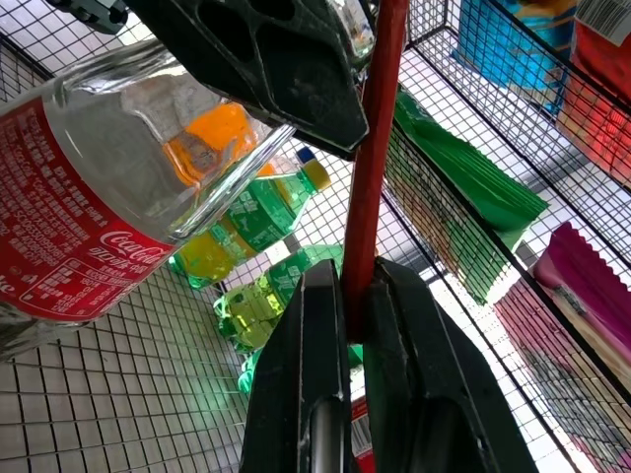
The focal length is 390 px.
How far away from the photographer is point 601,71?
10.69 inches

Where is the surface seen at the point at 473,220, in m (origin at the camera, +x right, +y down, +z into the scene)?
(0.086, -0.008, 0.206)

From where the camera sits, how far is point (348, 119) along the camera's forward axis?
0.07 metres

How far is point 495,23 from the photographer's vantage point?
0.34m

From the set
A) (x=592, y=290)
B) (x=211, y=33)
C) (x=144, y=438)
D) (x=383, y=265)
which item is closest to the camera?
(x=211, y=33)

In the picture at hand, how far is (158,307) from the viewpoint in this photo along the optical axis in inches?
11.35

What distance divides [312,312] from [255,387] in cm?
1.7

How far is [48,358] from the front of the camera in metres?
0.18

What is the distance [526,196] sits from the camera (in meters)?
0.18

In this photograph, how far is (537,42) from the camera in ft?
0.98

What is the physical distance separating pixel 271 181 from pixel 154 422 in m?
0.21

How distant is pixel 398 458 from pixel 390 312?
25 millimetres

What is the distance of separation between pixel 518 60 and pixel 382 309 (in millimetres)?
355

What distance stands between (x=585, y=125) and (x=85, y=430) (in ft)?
1.30

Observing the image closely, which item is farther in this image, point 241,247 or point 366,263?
point 241,247

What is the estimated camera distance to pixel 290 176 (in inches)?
13.90

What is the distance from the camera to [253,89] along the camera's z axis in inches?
2.71

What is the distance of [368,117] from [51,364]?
17.9cm

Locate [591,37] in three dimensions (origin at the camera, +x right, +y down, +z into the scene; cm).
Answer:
(19.5, -13.7, 26.9)

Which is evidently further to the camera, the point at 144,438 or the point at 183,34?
the point at 144,438

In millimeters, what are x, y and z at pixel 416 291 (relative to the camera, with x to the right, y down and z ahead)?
(21, 11, 78)

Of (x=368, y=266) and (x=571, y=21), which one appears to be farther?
(x=571, y=21)

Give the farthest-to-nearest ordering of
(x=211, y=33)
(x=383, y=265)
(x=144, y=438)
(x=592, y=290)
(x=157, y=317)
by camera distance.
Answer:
(x=157, y=317) > (x=144, y=438) > (x=592, y=290) > (x=383, y=265) > (x=211, y=33)
